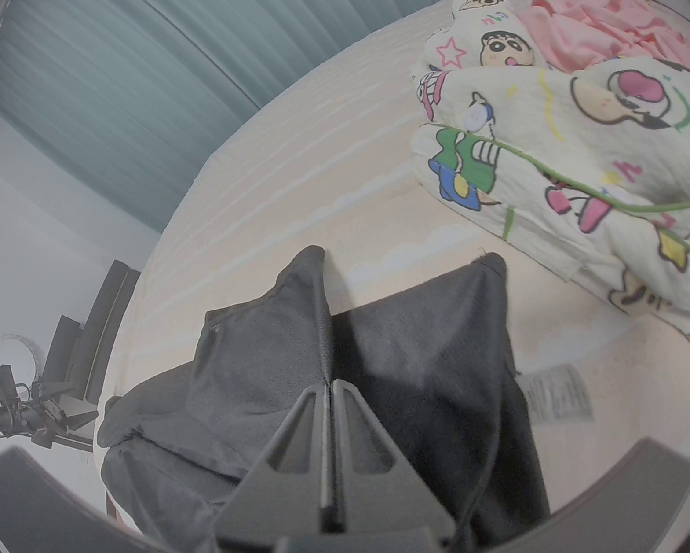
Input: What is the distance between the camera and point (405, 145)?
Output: Point (405, 145) has a depth from the camera of 0.183 m.
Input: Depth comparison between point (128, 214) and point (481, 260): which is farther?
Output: When point (128, 214) and point (481, 260) are compared by camera distance, the farther is point (128, 214).
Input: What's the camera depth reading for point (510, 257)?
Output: By my estimate, point (510, 257) is 0.100 m from the camera.
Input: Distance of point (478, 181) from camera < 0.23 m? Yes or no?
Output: yes
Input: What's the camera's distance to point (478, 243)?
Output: Point (478, 243) is at a depth of 0.114 m.
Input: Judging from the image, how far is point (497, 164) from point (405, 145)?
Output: The direct distance between point (497, 164) and point (405, 145) works out to 0.121 m.
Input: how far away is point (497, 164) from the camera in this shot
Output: In this image, the depth of point (497, 164) is roughly 0.083 m.
